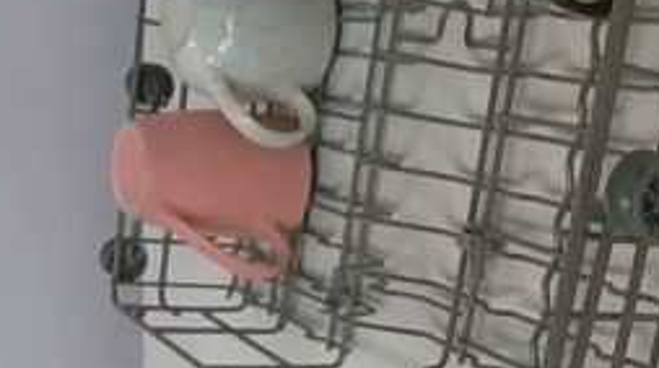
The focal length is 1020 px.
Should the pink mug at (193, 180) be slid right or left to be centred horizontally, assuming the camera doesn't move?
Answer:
right
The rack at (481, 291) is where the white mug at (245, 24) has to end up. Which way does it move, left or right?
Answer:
right
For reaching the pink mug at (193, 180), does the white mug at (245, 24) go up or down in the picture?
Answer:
down
